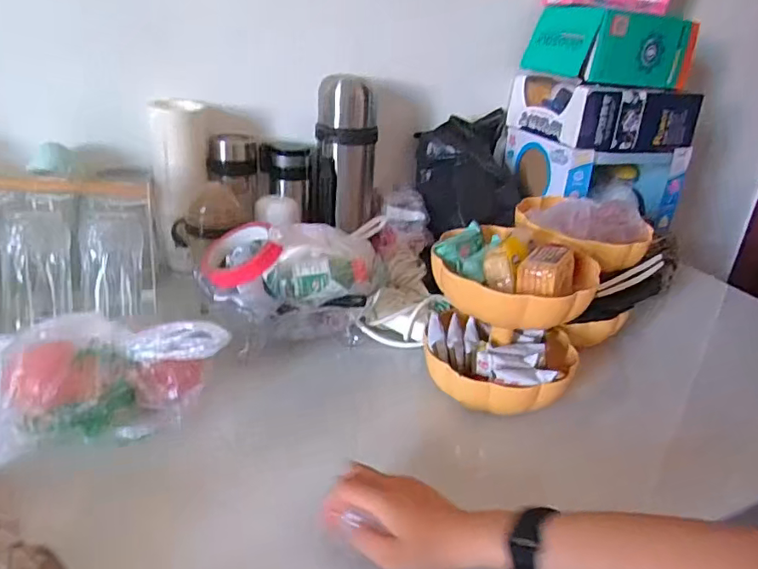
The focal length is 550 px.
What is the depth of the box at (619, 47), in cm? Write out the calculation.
Endpoints: (529, 39), (692, 58)
Real size ≈ 28.0 cm
Size in the image = √((692 − 529)² + (58 − 39)²) = 164 px
Distance from the camera = focal length × real size ÷ size in the image = 550 × 28.0 ÷ 164 = 93.9 cm
